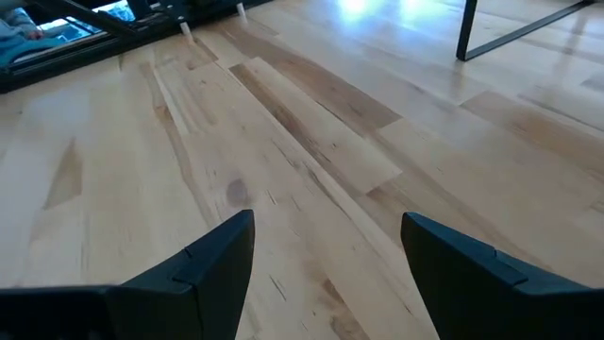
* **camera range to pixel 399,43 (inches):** 14.5
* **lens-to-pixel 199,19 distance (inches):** 21.7
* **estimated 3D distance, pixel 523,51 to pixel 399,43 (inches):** 5.0
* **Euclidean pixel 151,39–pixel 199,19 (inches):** 3.6
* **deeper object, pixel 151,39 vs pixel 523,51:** pixel 151,39
